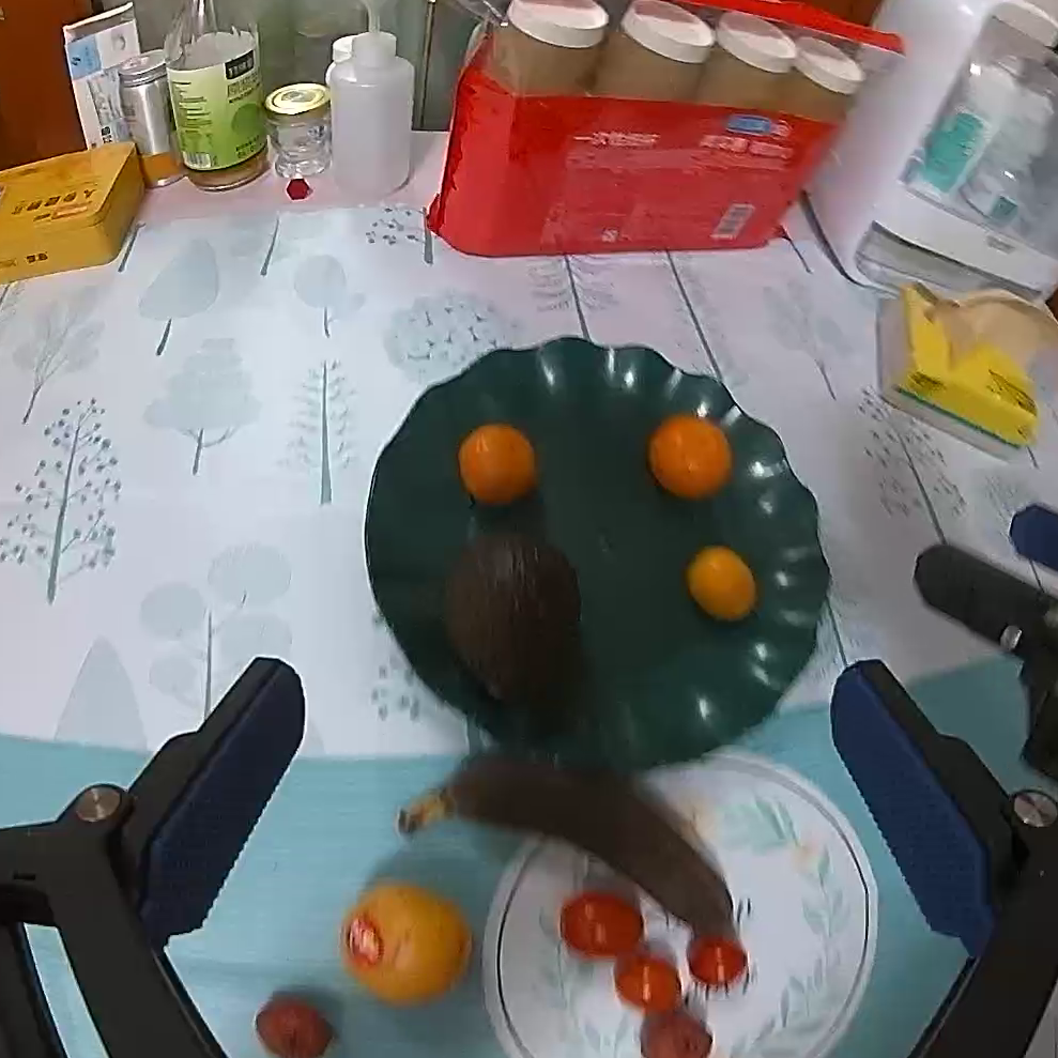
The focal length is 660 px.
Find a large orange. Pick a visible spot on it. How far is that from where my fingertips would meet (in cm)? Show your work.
Where the fingertips would meet: at (558, 654), depth ≈ 13.1 cm
Large orange: at (685, 450), depth ≈ 34.7 cm
Ahead = object depth − fingertip depth = 34.7 − 13.1 = 21.6 cm
Right of the fingertips ≈ 6.7 cm
Down from the fingertips ≈ -5.2 cm
Total distance = √(ahead² + right² + down²) = √(21.6² + 6.7² + (-5.2)²) = 23.2 cm
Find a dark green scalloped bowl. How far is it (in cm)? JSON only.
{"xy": [673, 683], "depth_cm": 31.1}
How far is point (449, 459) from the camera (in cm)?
34.2
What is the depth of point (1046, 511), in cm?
16.9
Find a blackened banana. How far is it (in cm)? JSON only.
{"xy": [596, 813], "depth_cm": 25.0}
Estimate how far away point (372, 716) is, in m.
0.283
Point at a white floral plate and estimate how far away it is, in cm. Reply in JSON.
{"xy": [792, 861], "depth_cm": 27.8}
